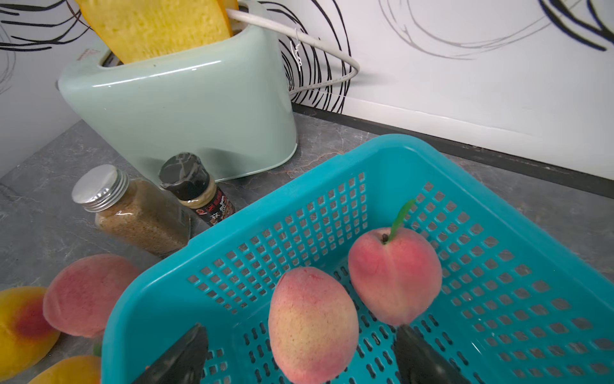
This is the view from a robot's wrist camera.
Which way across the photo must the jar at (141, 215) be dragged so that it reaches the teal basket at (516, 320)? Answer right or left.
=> right
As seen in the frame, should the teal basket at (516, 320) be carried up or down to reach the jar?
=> up
